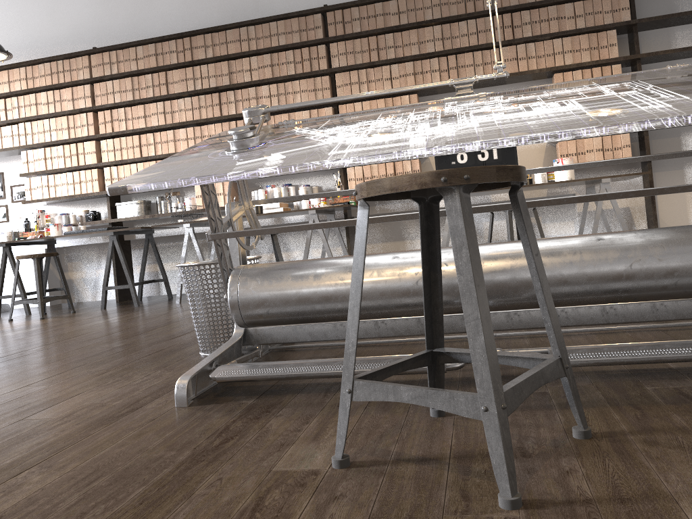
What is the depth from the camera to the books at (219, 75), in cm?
554.9
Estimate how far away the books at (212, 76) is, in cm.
556.1
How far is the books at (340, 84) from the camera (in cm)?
530.5
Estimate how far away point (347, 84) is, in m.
5.253
